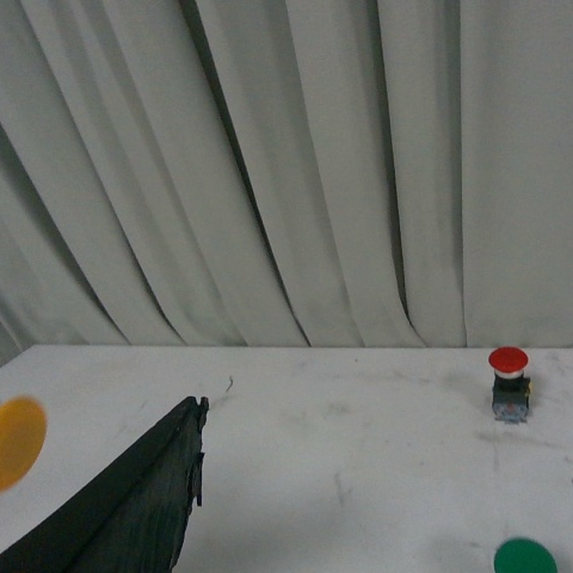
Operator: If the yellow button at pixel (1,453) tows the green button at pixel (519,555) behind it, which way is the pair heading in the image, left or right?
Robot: left
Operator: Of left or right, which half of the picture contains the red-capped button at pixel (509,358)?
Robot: right
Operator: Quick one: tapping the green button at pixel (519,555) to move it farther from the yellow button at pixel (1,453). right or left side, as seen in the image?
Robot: left
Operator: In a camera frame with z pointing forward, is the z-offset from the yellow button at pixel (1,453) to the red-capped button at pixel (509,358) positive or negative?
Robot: positive
